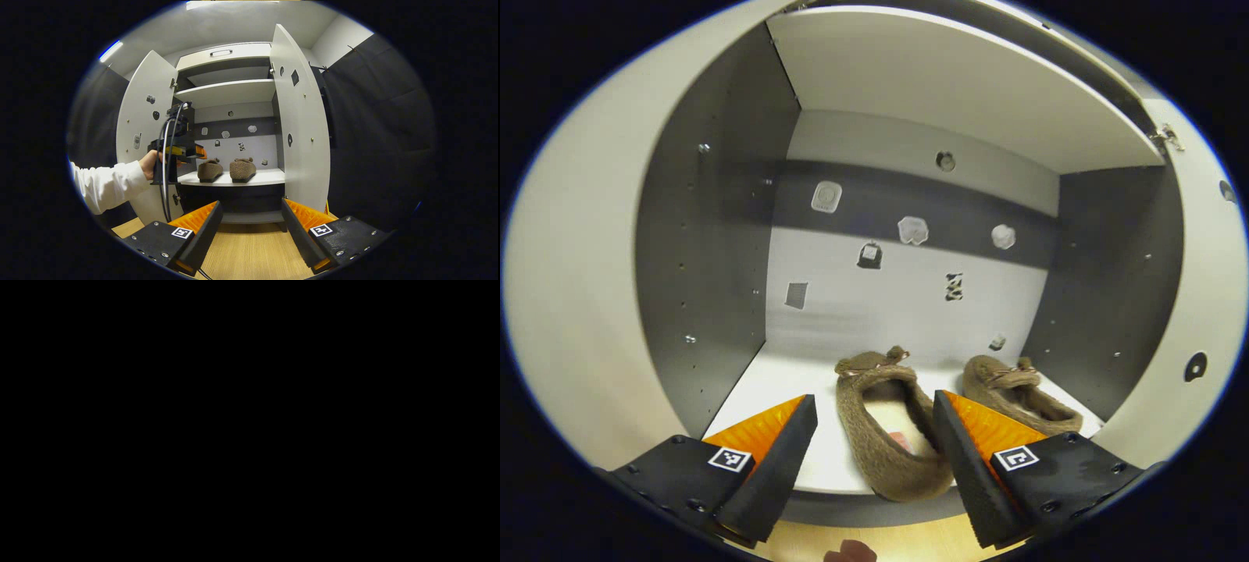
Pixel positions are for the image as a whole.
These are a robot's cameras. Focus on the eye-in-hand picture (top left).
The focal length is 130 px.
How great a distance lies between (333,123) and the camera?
823mm

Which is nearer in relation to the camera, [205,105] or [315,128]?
[315,128]

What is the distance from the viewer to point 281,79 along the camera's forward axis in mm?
354

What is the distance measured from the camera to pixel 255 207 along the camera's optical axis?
0.555m

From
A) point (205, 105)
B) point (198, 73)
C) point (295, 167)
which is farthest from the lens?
point (205, 105)

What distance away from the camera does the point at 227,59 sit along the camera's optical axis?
448 millimetres

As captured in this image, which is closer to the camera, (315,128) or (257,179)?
(315,128)

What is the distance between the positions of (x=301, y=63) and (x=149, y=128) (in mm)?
496

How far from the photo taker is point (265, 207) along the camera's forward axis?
553 mm

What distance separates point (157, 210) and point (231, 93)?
67.2cm

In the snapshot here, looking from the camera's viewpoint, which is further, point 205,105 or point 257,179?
point 205,105

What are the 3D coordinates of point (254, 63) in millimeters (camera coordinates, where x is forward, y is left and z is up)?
(507, -25, 454)

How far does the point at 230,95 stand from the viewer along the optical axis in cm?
58.5

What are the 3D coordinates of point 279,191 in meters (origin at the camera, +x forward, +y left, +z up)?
(0.683, -0.177, -0.331)

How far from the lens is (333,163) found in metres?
0.838

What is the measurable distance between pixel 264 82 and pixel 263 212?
669 millimetres

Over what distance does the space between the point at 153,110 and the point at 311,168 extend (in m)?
0.527

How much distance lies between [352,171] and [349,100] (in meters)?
0.639

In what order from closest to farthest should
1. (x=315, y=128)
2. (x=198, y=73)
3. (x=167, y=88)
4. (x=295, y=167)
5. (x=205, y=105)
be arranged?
(x=315, y=128), (x=295, y=167), (x=167, y=88), (x=198, y=73), (x=205, y=105)

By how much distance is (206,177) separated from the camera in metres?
0.436

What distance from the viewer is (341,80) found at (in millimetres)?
711

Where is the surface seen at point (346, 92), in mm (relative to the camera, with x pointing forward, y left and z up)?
(712, -788, 469)

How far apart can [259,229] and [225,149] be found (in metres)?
0.538
